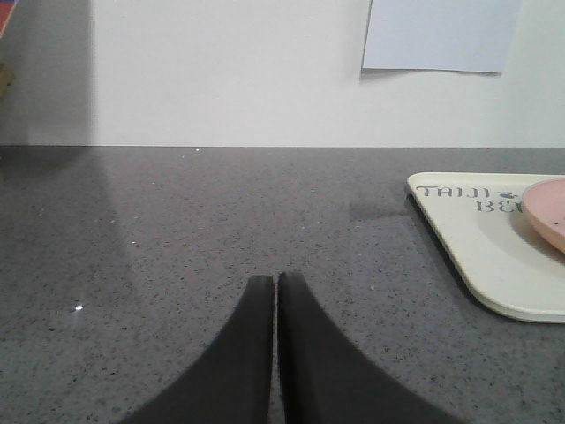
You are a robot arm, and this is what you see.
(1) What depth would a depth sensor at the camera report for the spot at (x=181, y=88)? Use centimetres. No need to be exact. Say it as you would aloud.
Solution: Sixty-five centimetres.
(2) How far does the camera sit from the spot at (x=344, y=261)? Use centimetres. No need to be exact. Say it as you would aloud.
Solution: Thirty-six centimetres.
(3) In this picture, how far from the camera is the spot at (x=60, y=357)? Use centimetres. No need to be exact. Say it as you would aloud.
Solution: Twenty-six centimetres.
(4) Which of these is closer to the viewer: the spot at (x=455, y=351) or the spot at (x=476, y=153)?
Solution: The spot at (x=455, y=351).
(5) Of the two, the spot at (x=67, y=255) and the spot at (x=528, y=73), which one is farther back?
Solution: The spot at (x=528, y=73).
